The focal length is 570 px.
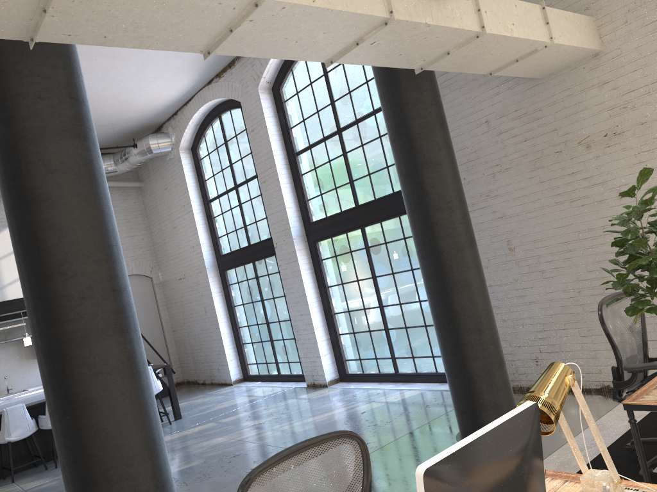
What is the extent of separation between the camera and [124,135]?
1171 cm

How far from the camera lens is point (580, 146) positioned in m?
5.16

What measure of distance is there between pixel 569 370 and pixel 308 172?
7165 mm

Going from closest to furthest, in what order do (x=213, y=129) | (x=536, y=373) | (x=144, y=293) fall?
(x=536, y=373) < (x=213, y=129) < (x=144, y=293)

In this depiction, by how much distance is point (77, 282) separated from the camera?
113 inches

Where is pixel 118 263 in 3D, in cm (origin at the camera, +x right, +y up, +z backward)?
(-113, -5, -306)

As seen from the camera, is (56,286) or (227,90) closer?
(56,286)

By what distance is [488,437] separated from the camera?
140cm

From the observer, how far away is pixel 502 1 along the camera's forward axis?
3.99 m

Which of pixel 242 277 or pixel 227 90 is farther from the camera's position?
pixel 242 277

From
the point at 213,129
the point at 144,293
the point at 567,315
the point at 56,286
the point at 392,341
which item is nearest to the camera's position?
the point at 56,286

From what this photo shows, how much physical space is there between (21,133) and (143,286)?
10.2 m

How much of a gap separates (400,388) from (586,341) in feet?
8.91

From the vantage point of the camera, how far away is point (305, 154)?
871cm

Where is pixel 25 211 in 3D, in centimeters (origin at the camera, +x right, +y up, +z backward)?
(-152, 22, -285)

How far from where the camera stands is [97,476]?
2.80 m

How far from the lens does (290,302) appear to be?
9.07m

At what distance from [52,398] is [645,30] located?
5015 mm

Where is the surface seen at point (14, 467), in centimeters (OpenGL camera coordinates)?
(-428, -290, -775)

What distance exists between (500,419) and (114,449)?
2108 millimetres

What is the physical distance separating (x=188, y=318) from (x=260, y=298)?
2544 mm

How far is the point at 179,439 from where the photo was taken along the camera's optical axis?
749 cm

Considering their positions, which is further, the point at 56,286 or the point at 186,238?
the point at 186,238
